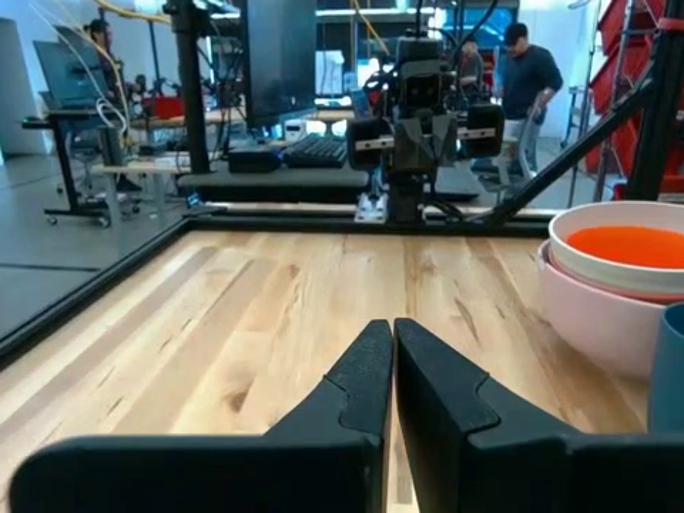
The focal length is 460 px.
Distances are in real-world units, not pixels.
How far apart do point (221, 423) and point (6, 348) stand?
9.06 inches

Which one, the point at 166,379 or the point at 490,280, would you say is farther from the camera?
the point at 490,280

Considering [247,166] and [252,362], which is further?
[247,166]

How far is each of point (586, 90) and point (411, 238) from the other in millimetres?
2980

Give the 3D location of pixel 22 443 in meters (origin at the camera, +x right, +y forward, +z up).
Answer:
(-0.230, 0.332, -0.135)

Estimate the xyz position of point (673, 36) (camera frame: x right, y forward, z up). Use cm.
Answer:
(45.1, 61.5, 29.9)

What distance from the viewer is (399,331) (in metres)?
0.098

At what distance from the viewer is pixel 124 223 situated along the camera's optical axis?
12.426 ft

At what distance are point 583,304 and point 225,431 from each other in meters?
0.289

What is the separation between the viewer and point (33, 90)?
5530 millimetres

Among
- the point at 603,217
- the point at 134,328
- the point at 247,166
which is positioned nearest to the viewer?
the point at 603,217

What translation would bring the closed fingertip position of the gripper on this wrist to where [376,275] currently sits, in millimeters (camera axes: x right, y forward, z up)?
(33, 494, -5)

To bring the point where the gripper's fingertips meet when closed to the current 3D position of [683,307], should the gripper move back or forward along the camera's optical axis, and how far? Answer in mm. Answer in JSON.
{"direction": "forward", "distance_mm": 189}

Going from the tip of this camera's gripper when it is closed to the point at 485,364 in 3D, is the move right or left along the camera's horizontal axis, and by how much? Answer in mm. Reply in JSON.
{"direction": "right", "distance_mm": 117}

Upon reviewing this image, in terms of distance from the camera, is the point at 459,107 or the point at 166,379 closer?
the point at 166,379

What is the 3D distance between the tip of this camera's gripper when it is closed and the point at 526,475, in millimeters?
66

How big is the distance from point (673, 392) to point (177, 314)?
45.4cm

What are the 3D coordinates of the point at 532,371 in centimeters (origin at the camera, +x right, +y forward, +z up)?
(16.7, 40.0, -10.1)

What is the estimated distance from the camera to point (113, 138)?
287.3cm

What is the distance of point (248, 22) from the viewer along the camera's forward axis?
3.006ft

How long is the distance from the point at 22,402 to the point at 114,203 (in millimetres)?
3114

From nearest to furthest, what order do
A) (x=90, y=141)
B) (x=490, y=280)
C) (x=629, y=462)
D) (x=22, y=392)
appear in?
1. (x=629, y=462)
2. (x=22, y=392)
3. (x=490, y=280)
4. (x=90, y=141)

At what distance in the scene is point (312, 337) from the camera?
1.519ft

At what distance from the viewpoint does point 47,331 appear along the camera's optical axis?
18.51 inches

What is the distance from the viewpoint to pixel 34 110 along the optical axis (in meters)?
5.608

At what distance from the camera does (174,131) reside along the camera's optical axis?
3.848 meters

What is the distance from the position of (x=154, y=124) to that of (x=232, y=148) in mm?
2853
